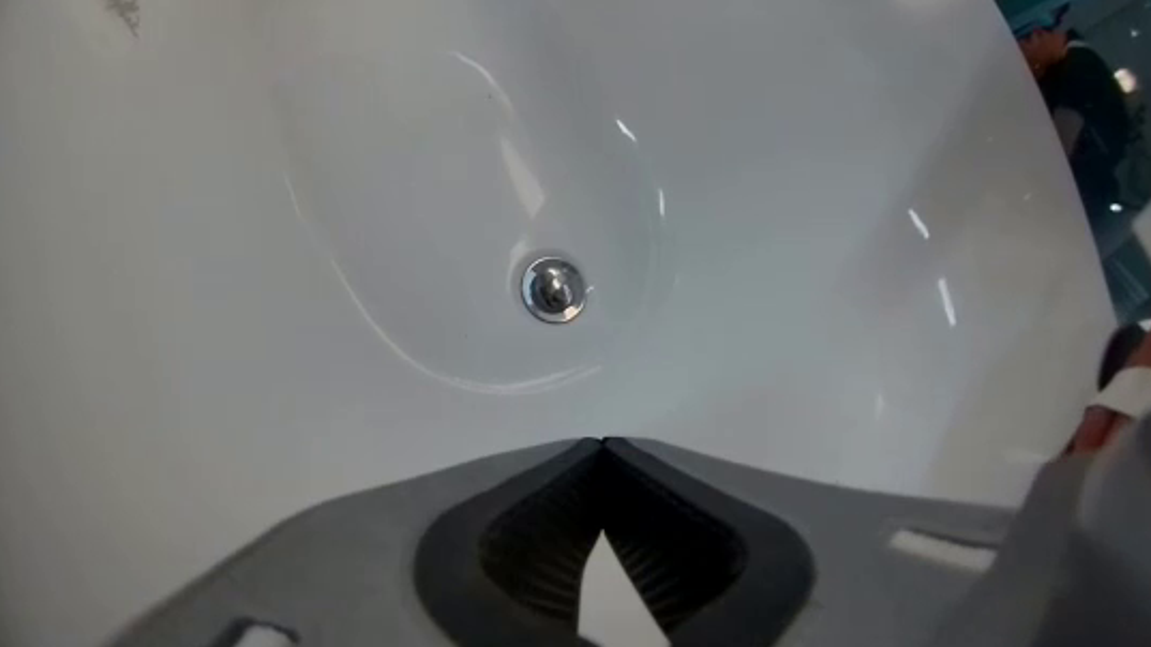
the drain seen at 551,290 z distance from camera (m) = 0.323
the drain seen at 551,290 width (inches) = 2.6
